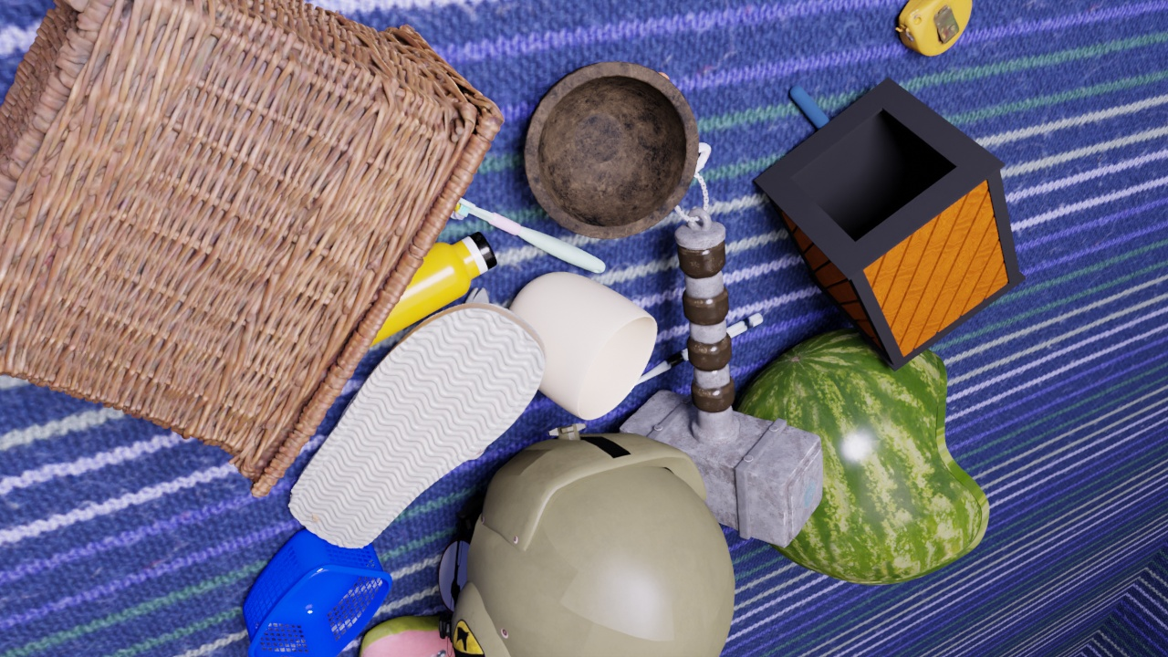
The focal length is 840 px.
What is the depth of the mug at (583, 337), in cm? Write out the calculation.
Edges: (514, 298), (638, 381)
True span across the line of sight ≈ 11.9 cm
Span in pixels = √((638 - 514)² + (381 - 298)²) = 149 px
Distance from the camera = focal length · true span / span in pixels = 840 · 11.9 / 149 = 67.1 cm
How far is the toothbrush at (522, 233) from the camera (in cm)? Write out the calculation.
Edges: (456, 207), (605, 265)
True span across the line of sight ≈ 12.3 cm
Span in pixels = √((605 - 456)² + (265 - 207)²) = 160 px
Distance from the camera = focal length · true span / span in pixels = 840 · 12.3 / 160 = 64.6 cm
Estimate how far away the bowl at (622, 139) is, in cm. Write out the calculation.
Edges: (523, 151), (699, 150)
True span across the line of sight ≈ 12.4 cm
Span in pixels = √((699 - 523)² + (151 - 150)²) = 176 px
Distance from the camera = focal length · true span / span in pixels = 840 · 12.4 / 176 = 59.2 cm
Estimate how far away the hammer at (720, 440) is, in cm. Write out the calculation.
Edges: (677, 208), (814, 511)
True span across the line of sight ≈ 28.3 cm
Span in pixels = √((814 - 677)² + (511 - 208)²) = 333 px
Distance from the camera = focal length · true span / span in pixels = 840 · 28.3 / 333 = 71.4 cm
